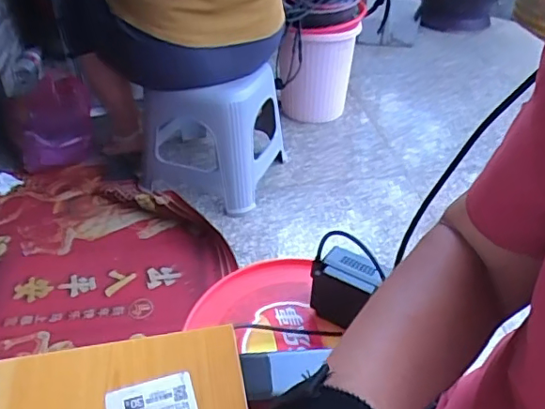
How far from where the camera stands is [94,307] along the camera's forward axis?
1087 mm

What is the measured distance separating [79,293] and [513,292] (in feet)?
3.12

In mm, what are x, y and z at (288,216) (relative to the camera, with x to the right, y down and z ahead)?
(38, 29, 1329)

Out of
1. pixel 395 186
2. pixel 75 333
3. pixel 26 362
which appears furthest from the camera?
pixel 395 186

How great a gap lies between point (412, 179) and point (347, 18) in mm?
493

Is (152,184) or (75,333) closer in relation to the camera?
(75,333)

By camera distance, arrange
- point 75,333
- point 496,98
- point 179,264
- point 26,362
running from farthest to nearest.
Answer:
point 496,98, point 179,264, point 75,333, point 26,362

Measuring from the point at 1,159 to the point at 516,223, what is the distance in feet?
4.65

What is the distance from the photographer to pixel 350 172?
1479mm

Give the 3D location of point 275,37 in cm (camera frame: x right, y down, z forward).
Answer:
(0.8, -39.8, 130.2)

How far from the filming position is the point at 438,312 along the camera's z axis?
304 mm

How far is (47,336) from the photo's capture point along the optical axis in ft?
3.36

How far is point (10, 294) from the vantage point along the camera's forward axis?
110.2 centimetres

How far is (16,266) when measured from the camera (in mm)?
1153

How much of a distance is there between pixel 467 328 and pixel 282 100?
4.400 feet

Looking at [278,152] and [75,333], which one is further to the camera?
[278,152]

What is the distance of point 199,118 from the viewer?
122.0 cm

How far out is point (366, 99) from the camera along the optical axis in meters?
1.86

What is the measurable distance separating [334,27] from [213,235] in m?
0.69

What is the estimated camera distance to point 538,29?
2427 mm

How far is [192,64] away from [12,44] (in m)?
0.91

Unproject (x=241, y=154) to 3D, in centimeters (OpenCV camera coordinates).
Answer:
(-7.4, -12.2, 132.7)

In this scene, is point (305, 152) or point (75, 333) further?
point (305, 152)
